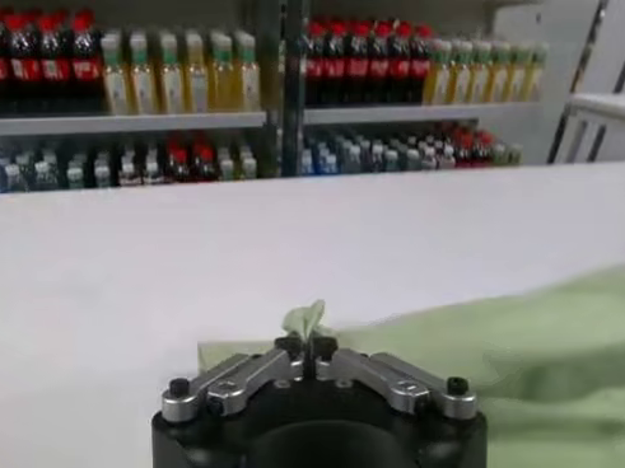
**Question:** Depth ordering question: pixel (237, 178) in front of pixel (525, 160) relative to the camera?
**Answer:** yes

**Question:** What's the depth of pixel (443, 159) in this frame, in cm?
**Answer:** 148

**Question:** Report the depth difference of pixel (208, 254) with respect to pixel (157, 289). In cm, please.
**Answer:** 5

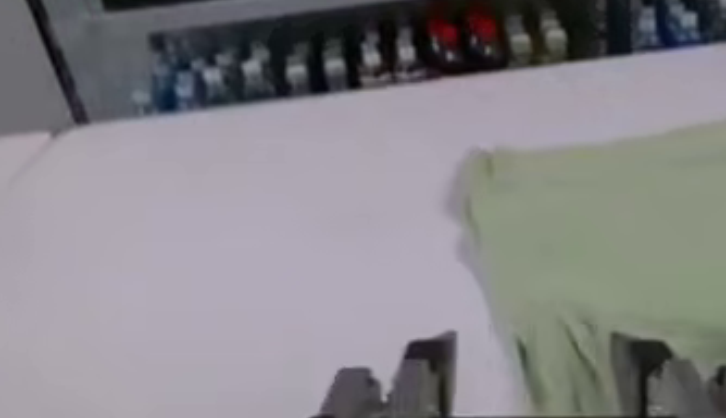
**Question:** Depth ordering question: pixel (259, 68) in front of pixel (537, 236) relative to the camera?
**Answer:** no

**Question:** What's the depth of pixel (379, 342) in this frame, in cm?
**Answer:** 38

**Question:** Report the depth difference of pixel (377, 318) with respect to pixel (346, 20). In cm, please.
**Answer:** -117

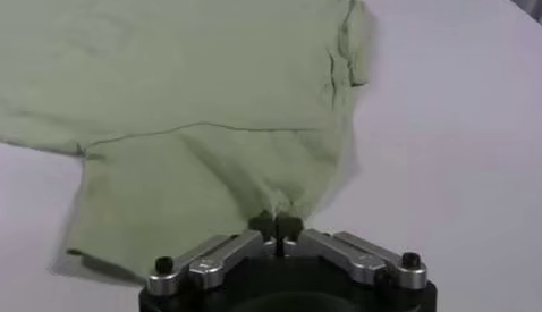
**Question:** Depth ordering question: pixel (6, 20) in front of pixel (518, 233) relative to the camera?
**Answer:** no

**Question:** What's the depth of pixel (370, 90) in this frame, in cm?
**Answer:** 36

